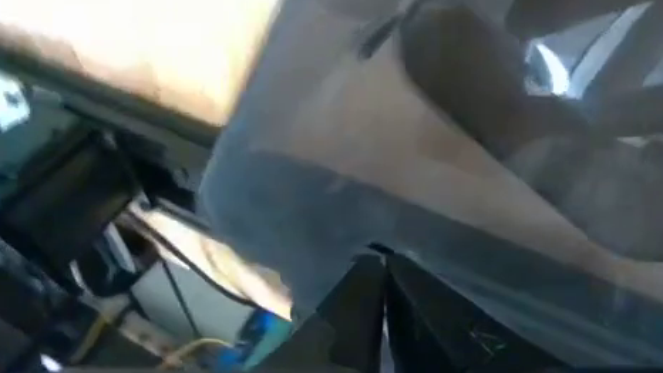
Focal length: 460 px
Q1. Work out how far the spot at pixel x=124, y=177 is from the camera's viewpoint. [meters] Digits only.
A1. 0.247

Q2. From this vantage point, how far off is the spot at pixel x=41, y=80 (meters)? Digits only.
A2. 0.252

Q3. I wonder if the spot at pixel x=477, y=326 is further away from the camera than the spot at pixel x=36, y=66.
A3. no

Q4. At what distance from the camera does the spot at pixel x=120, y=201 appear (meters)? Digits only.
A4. 0.252

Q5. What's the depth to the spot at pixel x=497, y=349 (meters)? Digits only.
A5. 0.061

